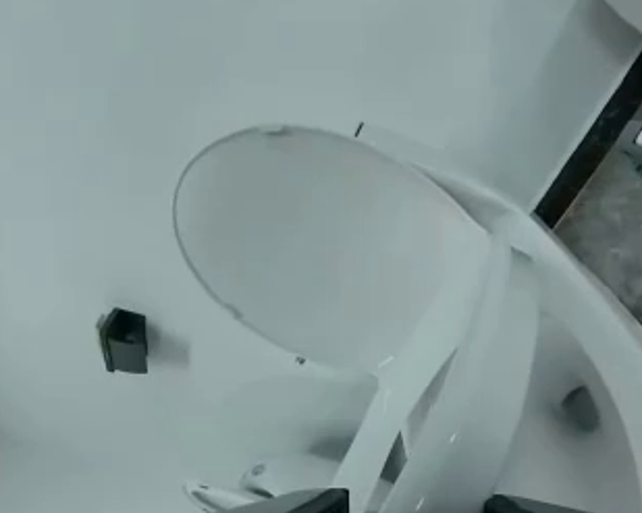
Of point [628, 117] and the lid @ [308, 250], nearest the camera position is the lid @ [308, 250].
Given point [304, 256] and point [595, 231], the farther one from the lens is point [595, 231].
As for point [163, 335] and point [287, 325], the farther away is point [163, 335].
Between point [362, 109] and point [601, 422], the greater distance from the camera belongs to point [362, 109].
Measured in 3D, the distance from point [304, 256] to the lid @ [308, 250] is 12 mm.
distance from point [628, 117] to point [287, 325] is roughly 955 mm
Point [163, 335] lies at a distance from point [362, 109] of about 830 mm.
